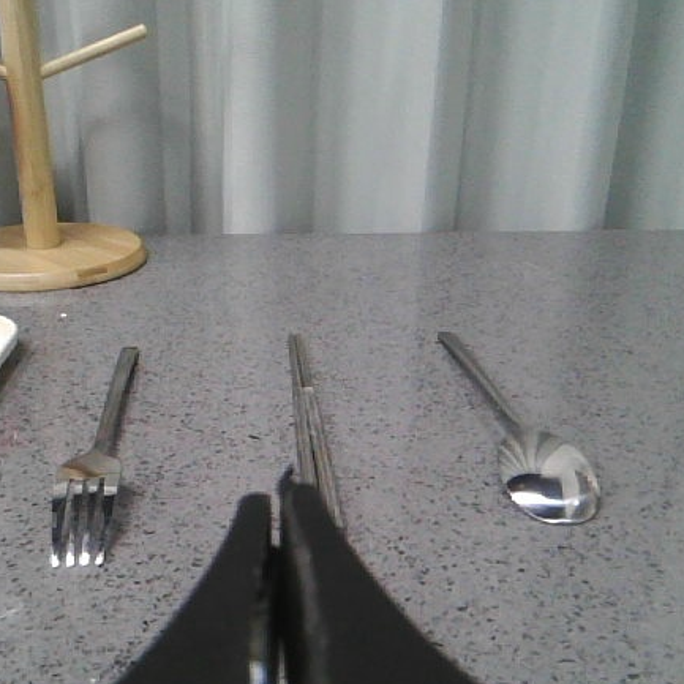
[request] Say whether the fork handle at pixel column 119, row 390 is less than 6 inches from the pincer tips. Answer yes or no.
[reply] No.
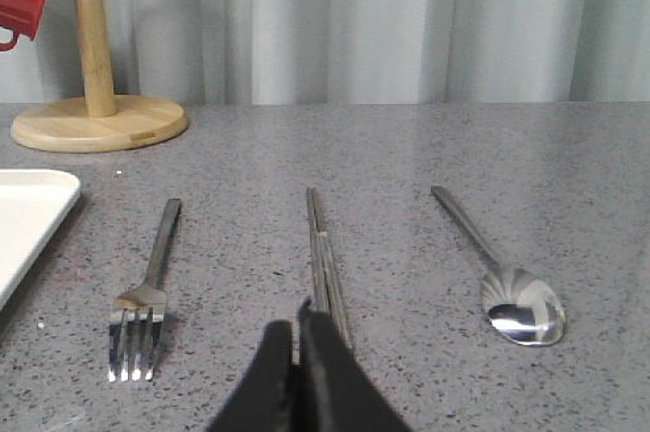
[request] Say whether the fork handle at pixel column 153, row 278 is less than 17 inches from the pincer tips. Answer yes or no.
[reply] Yes.
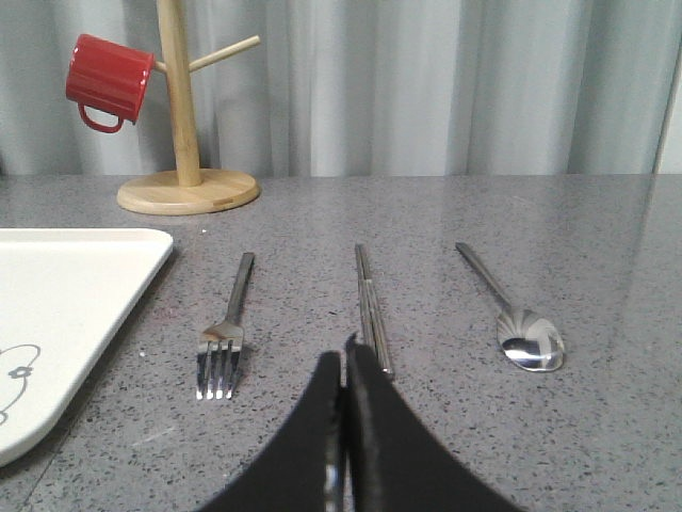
[request] Say whether the white plate at pixel column 71, row 283 is less than 30 inches from the pincer tips. Answer yes or no.
[reply] Yes.
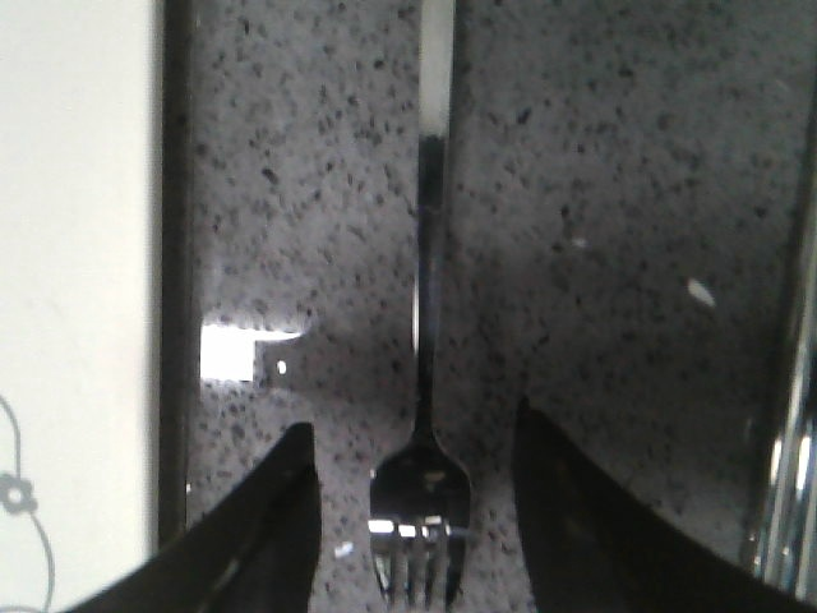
[request] Say whether the fork handle at pixel column 435, row 162 is less than 5 inches from the pincer tips. Answer yes or no.
[reply] Yes.
